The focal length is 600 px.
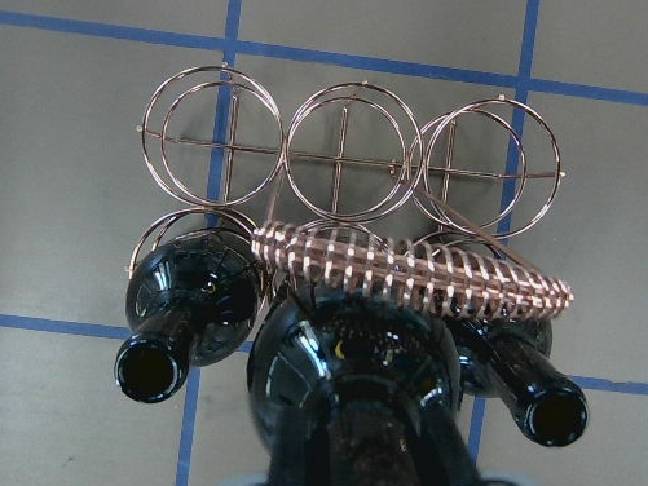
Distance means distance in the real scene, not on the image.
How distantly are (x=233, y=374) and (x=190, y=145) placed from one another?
19.0 cm

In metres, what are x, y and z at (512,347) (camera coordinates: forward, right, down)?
(0.283, 0.089, 0.049)

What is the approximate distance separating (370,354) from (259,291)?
0.17m

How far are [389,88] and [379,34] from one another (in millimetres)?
43

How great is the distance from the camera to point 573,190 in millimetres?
490

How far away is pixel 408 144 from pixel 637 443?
32.4cm

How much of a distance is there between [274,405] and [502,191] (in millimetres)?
351

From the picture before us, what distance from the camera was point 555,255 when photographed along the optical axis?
19.49 inches

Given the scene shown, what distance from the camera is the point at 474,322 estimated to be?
0.32 metres

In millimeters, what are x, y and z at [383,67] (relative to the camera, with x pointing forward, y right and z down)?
(472, 47, -140)

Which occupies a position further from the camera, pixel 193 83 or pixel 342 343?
pixel 193 83

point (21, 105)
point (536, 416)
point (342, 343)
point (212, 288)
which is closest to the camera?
point (342, 343)

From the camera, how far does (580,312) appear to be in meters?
0.50

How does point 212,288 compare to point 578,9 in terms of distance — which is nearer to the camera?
point 212,288

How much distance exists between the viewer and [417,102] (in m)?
0.48

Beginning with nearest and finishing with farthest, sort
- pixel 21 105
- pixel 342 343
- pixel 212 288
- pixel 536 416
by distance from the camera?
pixel 342 343 < pixel 536 416 < pixel 212 288 < pixel 21 105

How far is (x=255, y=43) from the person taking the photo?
46.8 centimetres

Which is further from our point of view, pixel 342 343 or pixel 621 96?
pixel 621 96

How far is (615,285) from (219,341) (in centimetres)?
35.2

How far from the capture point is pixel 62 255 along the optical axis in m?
0.48

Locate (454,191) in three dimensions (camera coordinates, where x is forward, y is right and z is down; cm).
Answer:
(48.5, 10.6, -4.2)

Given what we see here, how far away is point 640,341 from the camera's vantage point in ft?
1.66

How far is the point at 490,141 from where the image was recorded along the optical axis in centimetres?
48.2
